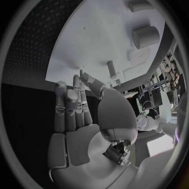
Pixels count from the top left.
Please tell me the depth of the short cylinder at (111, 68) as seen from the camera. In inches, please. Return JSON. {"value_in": 4.8}
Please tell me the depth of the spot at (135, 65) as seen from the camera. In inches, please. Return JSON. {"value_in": 6.2}
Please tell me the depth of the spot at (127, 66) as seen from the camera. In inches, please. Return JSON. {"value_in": 6.8}
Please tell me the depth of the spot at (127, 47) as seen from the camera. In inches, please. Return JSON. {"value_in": 3.9}
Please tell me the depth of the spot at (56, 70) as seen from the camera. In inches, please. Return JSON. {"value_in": 4.9}
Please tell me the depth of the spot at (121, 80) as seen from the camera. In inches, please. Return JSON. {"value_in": 11.1}
